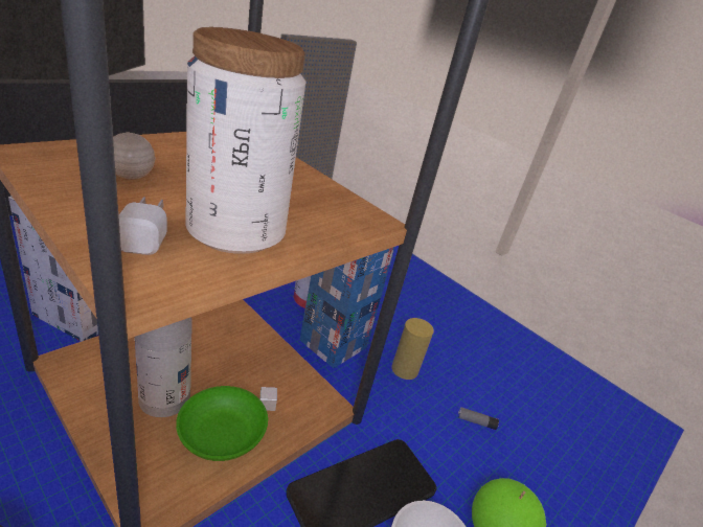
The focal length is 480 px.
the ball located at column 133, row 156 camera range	400 mm
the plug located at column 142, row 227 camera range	319 mm
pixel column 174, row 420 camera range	524 mm
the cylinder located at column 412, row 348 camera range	637 mm
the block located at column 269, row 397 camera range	551 mm
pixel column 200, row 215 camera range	340 mm
